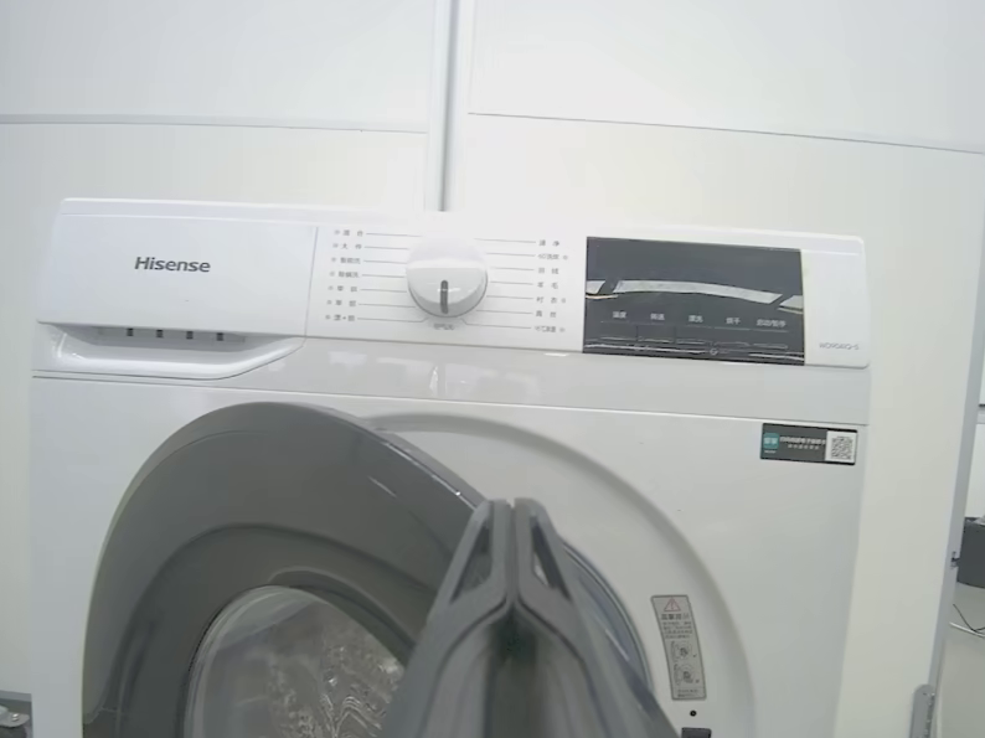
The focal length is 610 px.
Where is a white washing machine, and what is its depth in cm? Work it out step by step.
Location: (326, 371)
Endpoints: (34, 541), (856, 541)
Apparent size = 856 - 34 = 822 px
Real size ~ 55.5 cm
Distance from the camera = focal length * real size / apparent size = 610 * 55.5 / 822 = 41.2 cm
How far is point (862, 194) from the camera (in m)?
0.973
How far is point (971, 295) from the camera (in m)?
0.983
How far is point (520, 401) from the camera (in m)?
0.384
